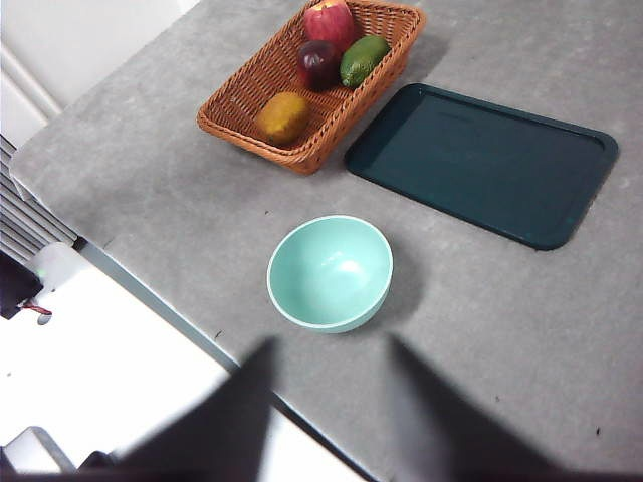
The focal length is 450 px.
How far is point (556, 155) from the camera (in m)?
0.489
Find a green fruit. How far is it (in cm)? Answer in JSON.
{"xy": [367, 52], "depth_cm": 57.3}
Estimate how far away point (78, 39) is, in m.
1.305
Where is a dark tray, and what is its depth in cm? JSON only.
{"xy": [520, 175], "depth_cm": 48.6}
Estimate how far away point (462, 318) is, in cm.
41.9
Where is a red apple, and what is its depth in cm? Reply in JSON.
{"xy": [327, 19], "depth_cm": 60.9}
